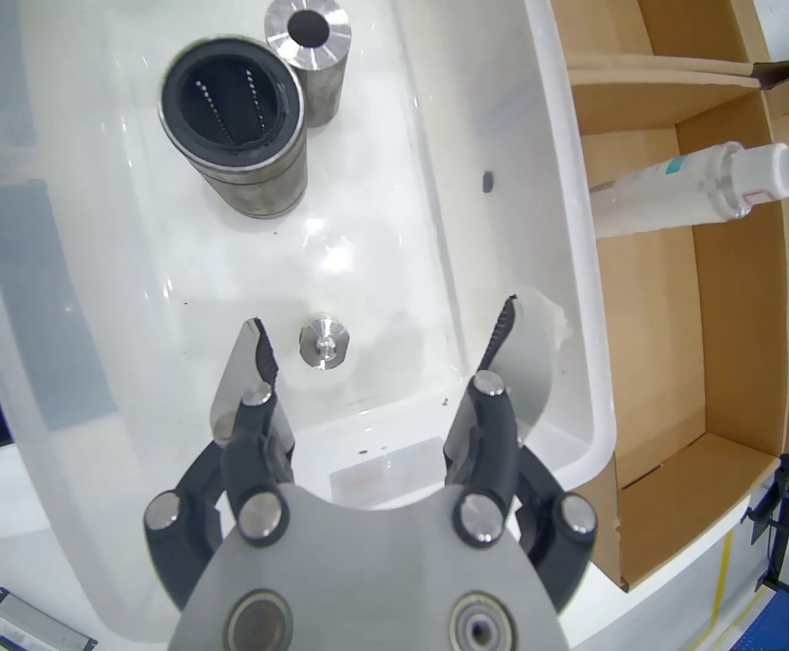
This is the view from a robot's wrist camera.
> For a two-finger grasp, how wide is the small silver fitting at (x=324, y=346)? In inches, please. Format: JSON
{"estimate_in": 1}
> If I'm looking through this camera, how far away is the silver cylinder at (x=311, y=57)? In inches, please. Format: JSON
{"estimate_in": 5}
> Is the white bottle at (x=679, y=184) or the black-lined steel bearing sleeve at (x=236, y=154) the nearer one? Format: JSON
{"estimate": "black-lined steel bearing sleeve"}
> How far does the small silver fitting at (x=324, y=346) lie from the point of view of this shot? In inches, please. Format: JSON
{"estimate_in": 7}
